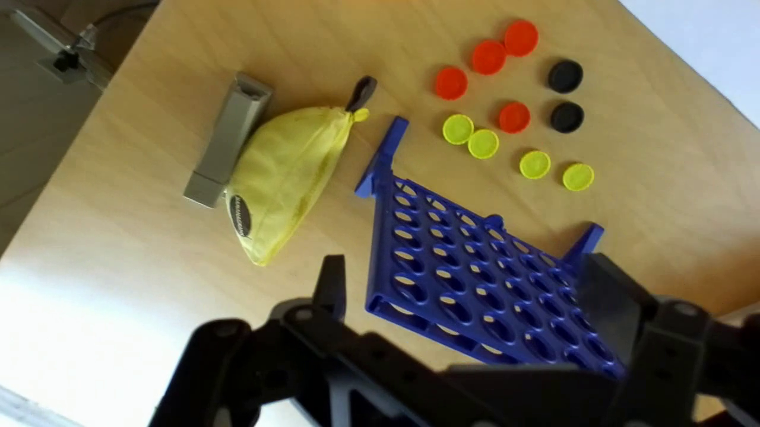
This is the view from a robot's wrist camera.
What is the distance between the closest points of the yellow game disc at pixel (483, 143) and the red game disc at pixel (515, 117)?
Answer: 9mm
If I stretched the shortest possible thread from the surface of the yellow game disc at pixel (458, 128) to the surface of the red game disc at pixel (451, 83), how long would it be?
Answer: 18mm
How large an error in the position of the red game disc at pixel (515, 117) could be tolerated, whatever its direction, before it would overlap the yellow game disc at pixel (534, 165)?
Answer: 27mm
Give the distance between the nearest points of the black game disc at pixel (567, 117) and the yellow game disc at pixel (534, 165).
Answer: 27mm
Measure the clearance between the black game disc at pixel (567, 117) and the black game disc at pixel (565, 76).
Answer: 11mm
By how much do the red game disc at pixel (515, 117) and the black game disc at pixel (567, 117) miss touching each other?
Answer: 22mm
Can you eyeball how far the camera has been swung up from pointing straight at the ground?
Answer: 28°
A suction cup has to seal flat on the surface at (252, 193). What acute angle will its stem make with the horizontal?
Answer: 76°
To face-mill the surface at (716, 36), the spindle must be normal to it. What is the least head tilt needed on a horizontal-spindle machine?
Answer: 89°
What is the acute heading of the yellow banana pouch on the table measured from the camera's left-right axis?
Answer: 57°
